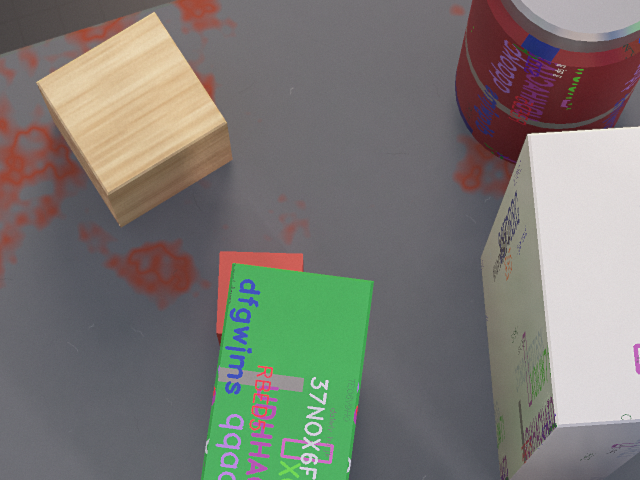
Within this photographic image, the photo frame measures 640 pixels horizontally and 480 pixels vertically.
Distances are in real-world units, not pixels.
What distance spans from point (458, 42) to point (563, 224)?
20.8 cm

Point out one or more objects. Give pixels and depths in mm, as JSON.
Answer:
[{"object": "cube", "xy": [137, 119], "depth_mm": 713}]

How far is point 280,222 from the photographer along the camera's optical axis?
75.7 centimetres

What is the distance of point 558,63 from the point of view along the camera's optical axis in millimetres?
635

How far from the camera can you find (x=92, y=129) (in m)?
0.712

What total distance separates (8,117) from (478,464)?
22.8 cm

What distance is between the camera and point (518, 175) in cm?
61.6

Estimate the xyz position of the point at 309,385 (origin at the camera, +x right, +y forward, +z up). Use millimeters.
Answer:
(-3, 564, -42)

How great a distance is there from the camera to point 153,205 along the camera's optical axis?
2.473 feet

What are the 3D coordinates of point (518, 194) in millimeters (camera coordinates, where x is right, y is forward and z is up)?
(63, 620, 14)

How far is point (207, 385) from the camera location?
742 mm

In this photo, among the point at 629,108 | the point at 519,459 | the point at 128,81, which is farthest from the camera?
the point at 629,108

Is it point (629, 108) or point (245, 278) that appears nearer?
point (245, 278)

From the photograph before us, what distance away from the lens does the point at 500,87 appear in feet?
2.248

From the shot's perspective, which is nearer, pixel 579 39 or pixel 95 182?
pixel 579 39

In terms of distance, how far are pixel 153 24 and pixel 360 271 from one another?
0.124 meters

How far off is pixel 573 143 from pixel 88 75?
21.0 cm

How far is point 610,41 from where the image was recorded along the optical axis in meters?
0.620
